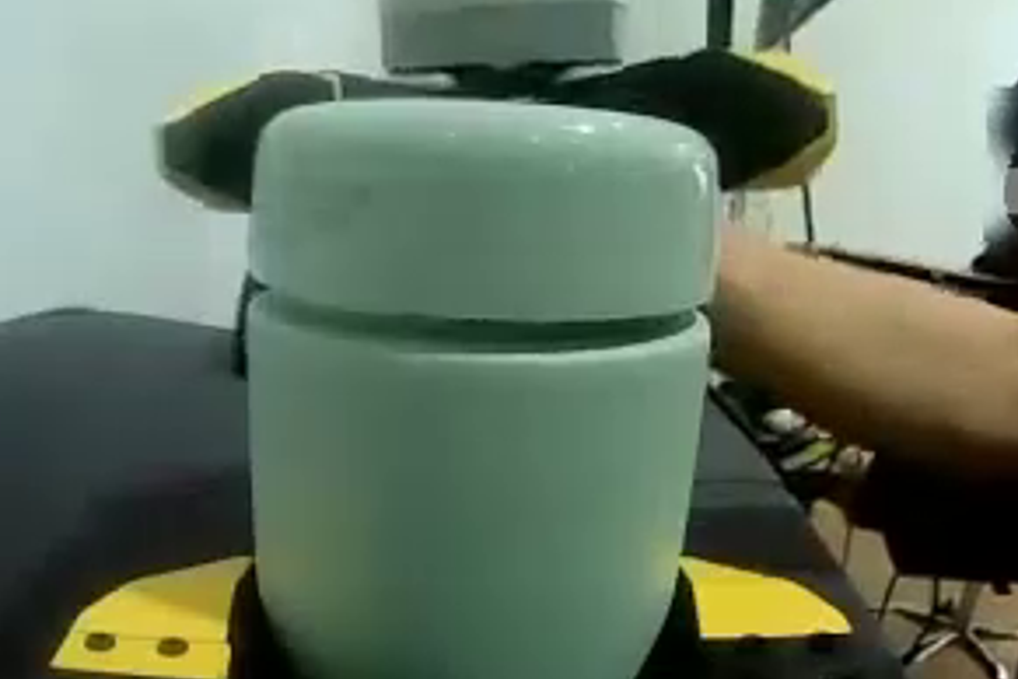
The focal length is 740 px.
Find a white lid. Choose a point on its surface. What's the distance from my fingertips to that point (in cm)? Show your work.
Where the fingertips would meet: pixel (425, 528), depth ≈ 12.4 cm
White lid: pixel (400, 208), depth ≈ 7.2 cm
Forward = object depth − fingertip depth = 7.2 − 12.4 = -5.2 cm
Right of the fingertips ≈ -0.1 cm
Down from the fingertips ≈ -5.4 cm
Straight-line distance = √(forward² + right² + down²) = √((-5.2)² + (-0.1)² + (-5.4)²) = 7.5 cm
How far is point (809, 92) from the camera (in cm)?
10.4
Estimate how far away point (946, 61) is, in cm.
199.7
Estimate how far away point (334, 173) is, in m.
0.07
